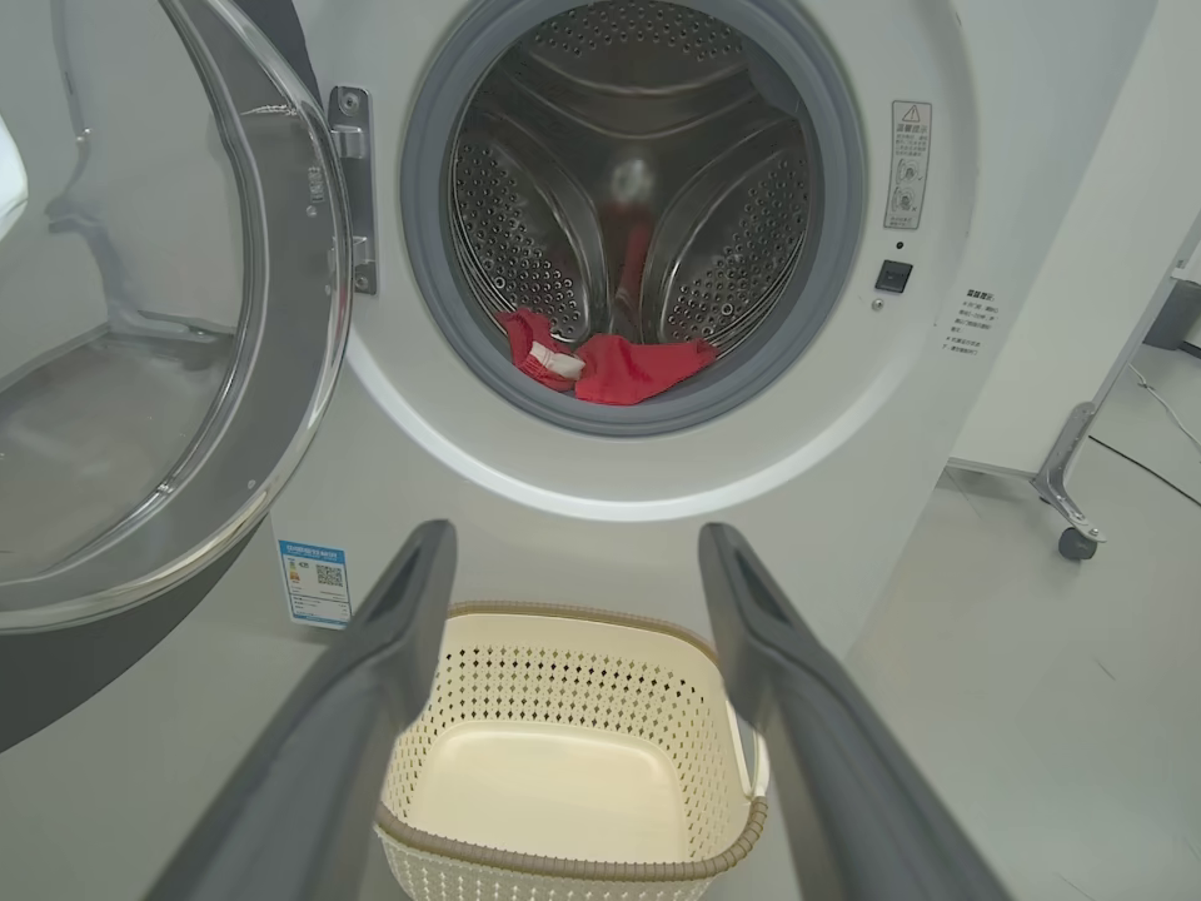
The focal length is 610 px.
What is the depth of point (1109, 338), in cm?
100.2
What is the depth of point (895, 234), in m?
0.428
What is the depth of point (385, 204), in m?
0.452
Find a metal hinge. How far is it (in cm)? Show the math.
Pixel: (352, 101)
Edges: (347, 86), (357, 292)
Span in the image = √((357 - 347)² + (292 - 86)²) = 206 px
Physical span ≈ 13.9 cm
Depth = focal length · physical span / span in the image = 610 · 13.9 / 206 = 41.2 cm
